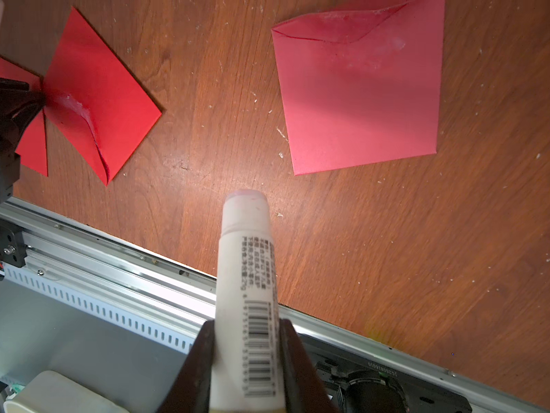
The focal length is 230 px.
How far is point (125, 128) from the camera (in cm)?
22.5
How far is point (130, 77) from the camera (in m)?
0.206
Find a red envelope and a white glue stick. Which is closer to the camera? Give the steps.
Red envelope: at (361, 61), depth ≈ 16.5 cm
White glue stick: at (246, 370), depth ≈ 6.7 cm
Compare the depths: 6.7 < 16.5
Closer: white glue stick
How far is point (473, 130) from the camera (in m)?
0.166
